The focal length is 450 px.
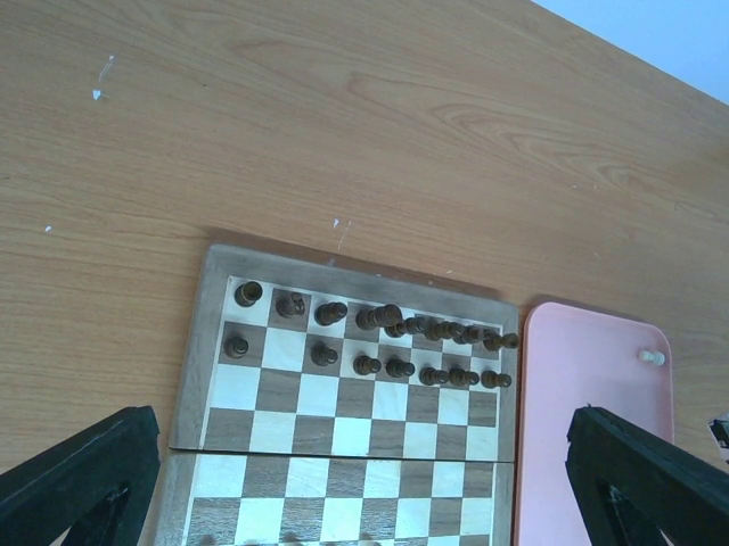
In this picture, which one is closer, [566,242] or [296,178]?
[296,178]

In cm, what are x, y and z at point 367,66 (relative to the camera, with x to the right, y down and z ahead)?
(0.7, -20.2, 42.9)

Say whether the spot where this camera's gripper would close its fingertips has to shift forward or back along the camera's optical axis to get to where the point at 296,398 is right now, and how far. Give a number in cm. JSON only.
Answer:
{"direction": "forward", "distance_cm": 23.3}

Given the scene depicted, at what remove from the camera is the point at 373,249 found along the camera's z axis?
1.314 ft

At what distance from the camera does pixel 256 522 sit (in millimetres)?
303

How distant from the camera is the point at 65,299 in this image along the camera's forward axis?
30.1cm

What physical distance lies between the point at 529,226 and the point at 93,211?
408 mm

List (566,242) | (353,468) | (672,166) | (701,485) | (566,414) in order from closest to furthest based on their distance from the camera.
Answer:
(701,485), (353,468), (566,414), (566,242), (672,166)

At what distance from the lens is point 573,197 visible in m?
0.515

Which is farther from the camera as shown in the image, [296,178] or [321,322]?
[296,178]

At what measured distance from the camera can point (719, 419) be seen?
39.2 centimetres

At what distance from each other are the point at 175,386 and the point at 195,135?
194 mm

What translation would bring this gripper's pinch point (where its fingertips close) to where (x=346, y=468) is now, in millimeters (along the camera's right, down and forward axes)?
(-11, 111, 239)

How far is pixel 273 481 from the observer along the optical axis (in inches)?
12.28

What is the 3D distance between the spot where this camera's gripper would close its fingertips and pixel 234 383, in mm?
239

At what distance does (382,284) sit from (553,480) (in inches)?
10.59

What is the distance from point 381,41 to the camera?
0.440 m

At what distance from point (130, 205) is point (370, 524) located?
0.299m

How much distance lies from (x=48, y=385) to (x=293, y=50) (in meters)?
0.330

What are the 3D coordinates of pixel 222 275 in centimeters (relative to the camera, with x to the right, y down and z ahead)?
(-9.9, 0.1, 32.1)

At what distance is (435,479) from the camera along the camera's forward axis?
363 millimetres

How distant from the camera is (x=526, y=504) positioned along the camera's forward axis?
1.369 ft

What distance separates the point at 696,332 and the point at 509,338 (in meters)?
0.362

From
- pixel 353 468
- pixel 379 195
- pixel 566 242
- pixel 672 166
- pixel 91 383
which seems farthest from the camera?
pixel 672 166

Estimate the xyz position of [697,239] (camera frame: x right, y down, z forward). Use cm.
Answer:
(46.1, -4.9, 60.2)

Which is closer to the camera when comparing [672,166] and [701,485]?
[701,485]

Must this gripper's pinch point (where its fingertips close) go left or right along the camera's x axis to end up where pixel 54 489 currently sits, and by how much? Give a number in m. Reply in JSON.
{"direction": "left", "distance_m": 0.045}
